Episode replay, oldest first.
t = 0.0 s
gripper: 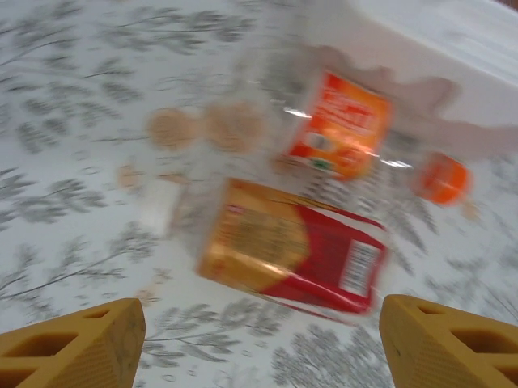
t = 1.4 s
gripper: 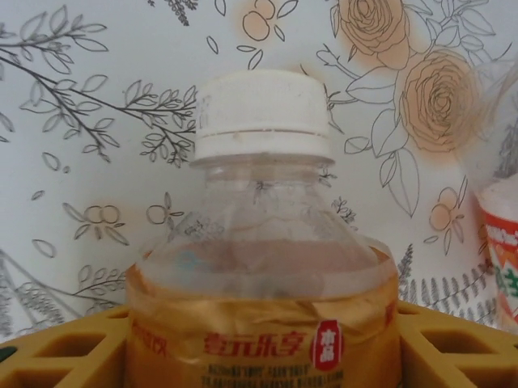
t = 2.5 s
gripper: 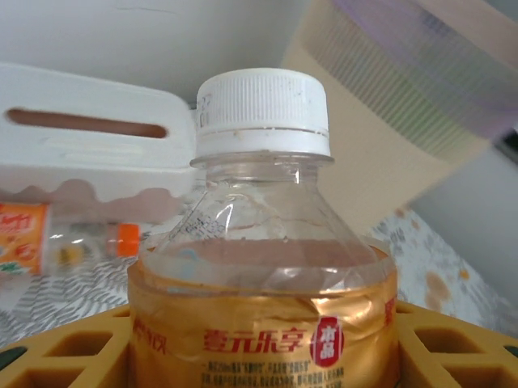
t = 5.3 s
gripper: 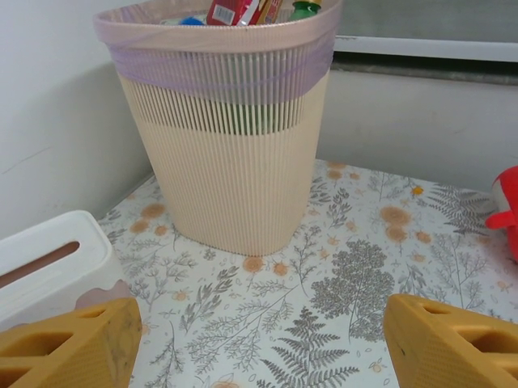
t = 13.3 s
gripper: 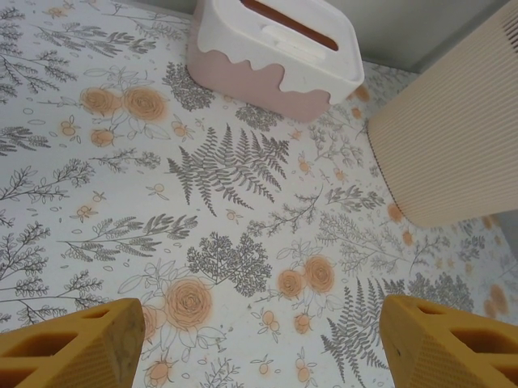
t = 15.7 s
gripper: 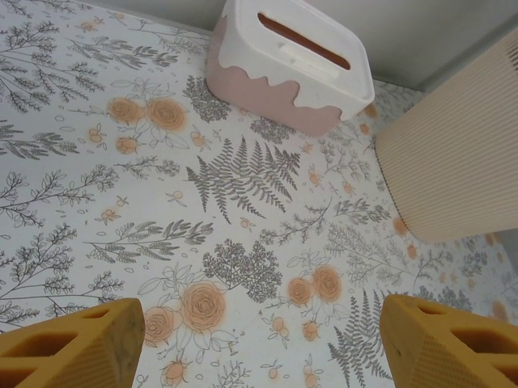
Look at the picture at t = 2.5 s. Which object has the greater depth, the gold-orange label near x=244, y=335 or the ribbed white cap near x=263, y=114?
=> the ribbed white cap
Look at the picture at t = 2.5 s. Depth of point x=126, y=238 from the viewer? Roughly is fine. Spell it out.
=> eleven inches
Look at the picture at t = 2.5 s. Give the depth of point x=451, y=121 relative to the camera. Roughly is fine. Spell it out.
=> ten inches
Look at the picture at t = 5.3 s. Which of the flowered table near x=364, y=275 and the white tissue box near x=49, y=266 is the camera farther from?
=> the flowered table
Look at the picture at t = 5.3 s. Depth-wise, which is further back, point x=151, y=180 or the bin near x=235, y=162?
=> point x=151, y=180
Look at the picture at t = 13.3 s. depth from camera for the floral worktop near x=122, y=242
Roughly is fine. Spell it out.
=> ten inches
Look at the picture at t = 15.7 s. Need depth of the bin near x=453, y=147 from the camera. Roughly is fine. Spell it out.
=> fifteen inches
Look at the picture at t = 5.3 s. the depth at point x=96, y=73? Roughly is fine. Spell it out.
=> twenty-one inches
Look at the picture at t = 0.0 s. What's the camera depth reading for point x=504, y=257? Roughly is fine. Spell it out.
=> ten inches
